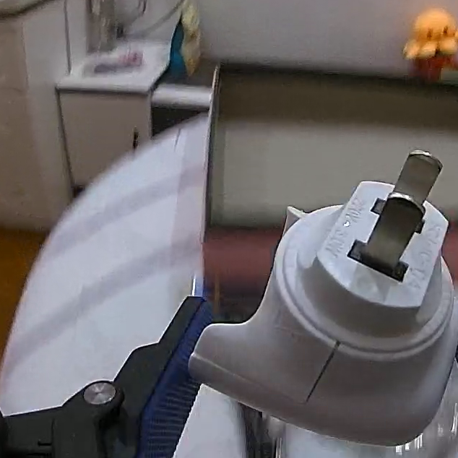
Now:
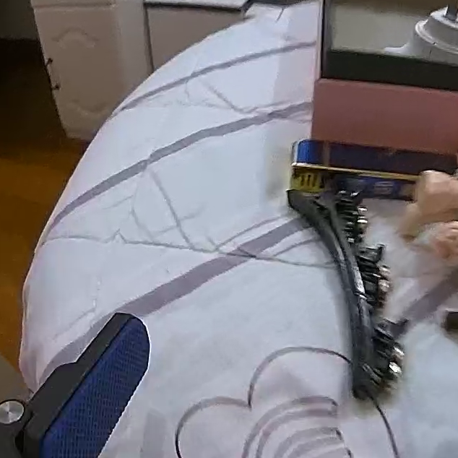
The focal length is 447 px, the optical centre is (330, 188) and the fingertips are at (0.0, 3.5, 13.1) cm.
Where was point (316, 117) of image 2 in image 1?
[204, 266]
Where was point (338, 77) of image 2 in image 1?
[224, 228]
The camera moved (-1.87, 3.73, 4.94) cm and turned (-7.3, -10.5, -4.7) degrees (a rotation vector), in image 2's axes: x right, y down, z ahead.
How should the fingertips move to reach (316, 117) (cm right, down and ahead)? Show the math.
In image 1: (204, 266)
Lens distortion: small
Corrected for the turn = (204, 266) rotated by (7.3, 10.5, 4.7) degrees = (287, 200)
Parallax in y = 200 - 117 = 83 px
Pixels from centre = 200 - 188 = 12 px
Depth = (focal length * move down - pixels from centre * move ahead) / parallax = (447 * 3.73 - 12 * 4.94) / 83 = (1667.31 - 59.28) / 83 = 1608.03 / 83 = 19.4 cm
Right of the camera = (x - centre x) * depth / focal length = (316 - 330) * 19.4 / 447 = -0.6 cm
Down from the camera = (y - centre y) * depth / focal length = (117 - 188) * 19.4 / 447 = -3.1 cm
From the fingertips = (right, down, depth) - fingertips = (-0.6, -3.1, 19.4) - (0.0, 3.5, 13.1) = (-0.6, -6.6, 6.3) cm
Between the fingers? no
